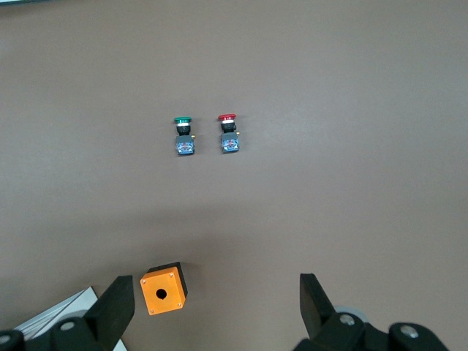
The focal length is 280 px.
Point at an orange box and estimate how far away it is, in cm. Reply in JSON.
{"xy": [163, 283], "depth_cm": 58.0}
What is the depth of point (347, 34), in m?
0.60
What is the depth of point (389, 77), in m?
0.60
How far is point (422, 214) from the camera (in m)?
0.62
